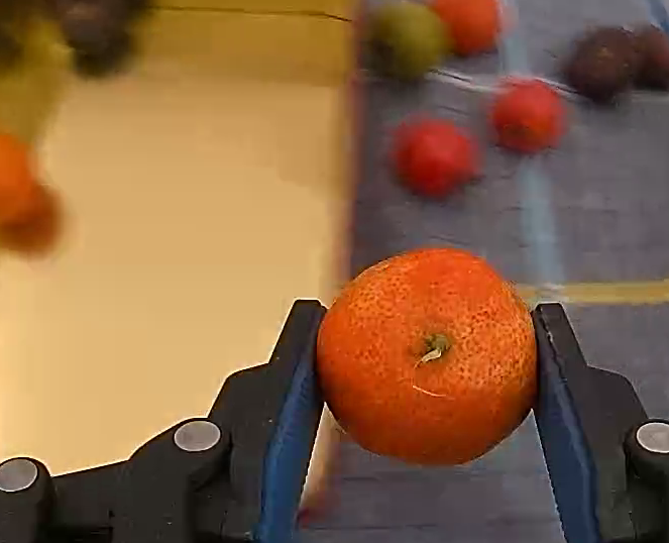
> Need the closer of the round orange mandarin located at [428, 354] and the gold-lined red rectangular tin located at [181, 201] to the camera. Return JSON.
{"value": "round orange mandarin"}
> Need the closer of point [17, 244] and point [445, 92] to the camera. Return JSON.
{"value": "point [17, 244]"}
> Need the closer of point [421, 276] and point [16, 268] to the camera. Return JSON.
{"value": "point [421, 276]"}
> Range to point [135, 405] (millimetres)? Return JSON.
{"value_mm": 217}
